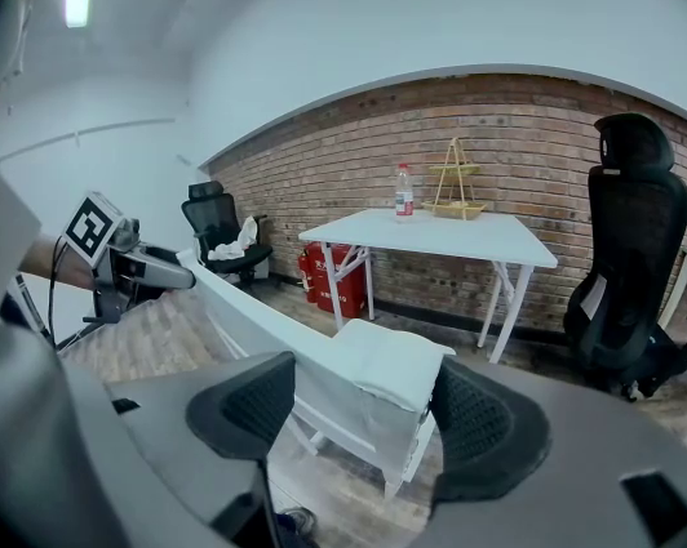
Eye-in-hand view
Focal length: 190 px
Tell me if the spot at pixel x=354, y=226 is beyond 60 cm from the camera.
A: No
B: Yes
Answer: B
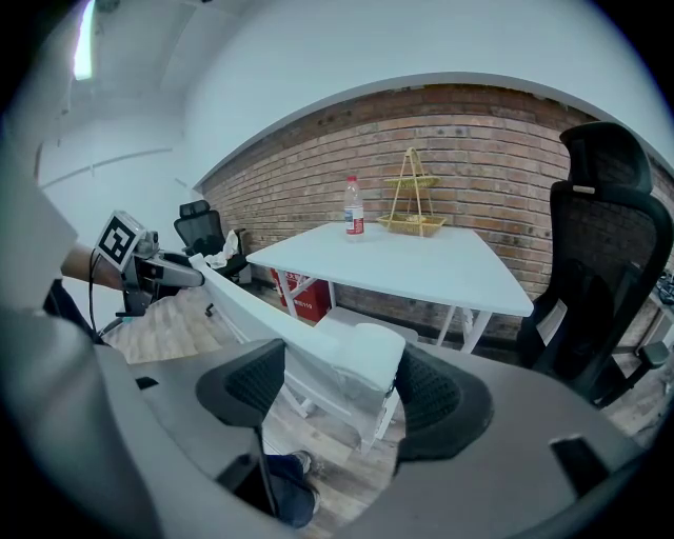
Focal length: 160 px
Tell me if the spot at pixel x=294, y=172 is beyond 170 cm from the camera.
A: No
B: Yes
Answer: A
